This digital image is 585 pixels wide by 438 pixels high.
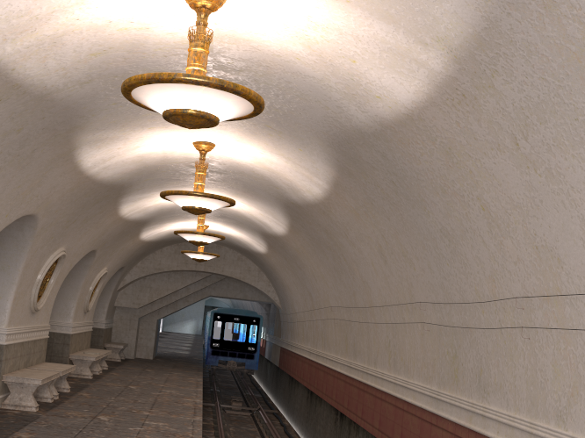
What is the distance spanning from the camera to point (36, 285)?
1266cm

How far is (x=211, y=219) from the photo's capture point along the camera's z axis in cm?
1852

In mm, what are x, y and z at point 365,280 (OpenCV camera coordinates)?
(1065, 901, 11446)

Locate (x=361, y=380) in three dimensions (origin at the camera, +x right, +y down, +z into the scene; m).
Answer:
(1.09, 2.55, 12.29)

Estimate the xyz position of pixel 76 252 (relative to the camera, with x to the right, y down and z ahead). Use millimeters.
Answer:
(-4133, 635, 14674)

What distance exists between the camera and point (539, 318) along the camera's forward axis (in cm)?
594

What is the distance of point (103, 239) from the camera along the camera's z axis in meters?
16.0

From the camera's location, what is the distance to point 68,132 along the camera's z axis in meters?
8.38

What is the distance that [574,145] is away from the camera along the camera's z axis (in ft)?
15.2

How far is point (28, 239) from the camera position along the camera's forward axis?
36.6 ft

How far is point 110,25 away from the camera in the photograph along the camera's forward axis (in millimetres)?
5973

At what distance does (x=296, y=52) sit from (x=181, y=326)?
185 feet

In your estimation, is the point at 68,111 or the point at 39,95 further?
the point at 68,111

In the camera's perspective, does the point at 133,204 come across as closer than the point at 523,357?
No

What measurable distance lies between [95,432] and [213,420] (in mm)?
9612

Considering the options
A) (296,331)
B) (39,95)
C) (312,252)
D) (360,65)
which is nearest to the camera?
(360,65)

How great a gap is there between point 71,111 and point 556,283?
15.9 ft

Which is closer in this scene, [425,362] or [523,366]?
[523,366]

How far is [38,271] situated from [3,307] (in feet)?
3.81

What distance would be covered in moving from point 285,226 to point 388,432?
17.1 feet

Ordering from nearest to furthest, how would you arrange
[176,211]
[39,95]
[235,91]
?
[235,91] → [39,95] → [176,211]

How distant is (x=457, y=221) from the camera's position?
696 centimetres

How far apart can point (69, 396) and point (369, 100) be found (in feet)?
31.6
